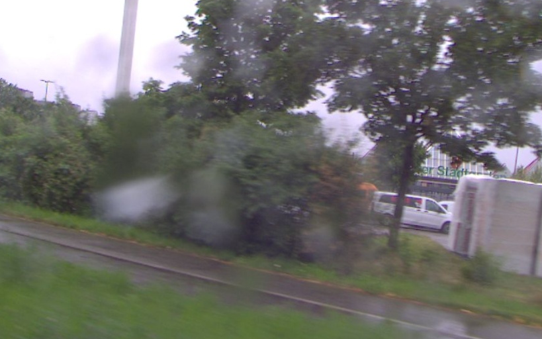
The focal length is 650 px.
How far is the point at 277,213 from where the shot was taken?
1301cm

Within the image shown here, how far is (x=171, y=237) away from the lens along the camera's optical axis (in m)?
13.6

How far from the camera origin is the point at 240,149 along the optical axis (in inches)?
511

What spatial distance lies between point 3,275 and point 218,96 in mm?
15930

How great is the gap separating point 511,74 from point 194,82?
12296mm

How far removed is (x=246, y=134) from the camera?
42.4 ft

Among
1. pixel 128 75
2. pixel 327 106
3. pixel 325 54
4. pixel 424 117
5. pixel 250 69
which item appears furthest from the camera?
pixel 128 75

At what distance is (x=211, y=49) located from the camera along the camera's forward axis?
2174cm

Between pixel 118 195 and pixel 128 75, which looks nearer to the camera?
pixel 118 195

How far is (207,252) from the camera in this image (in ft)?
39.5

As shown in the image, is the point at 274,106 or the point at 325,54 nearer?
the point at 325,54

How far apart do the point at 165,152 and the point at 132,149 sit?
213cm

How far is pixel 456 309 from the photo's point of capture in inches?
366

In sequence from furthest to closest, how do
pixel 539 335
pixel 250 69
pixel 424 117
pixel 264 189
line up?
1. pixel 250 69
2. pixel 424 117
3. pixel 264 189
4. pixel 539 335

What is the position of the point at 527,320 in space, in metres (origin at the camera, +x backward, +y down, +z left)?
(-8.93, 2.01, -3.55)

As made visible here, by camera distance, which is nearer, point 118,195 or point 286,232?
point 286,232

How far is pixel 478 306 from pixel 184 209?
5.89 meters

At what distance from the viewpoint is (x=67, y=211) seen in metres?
15.6

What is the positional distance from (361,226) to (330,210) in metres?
0.65

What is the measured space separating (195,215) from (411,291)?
4.57 metres

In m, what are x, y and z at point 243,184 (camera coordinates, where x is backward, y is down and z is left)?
(-11.83, 0.26, 0.49)

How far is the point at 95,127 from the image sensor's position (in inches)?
672

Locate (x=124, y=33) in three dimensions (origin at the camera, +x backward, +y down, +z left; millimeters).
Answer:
(-44880, -8847, 9924)
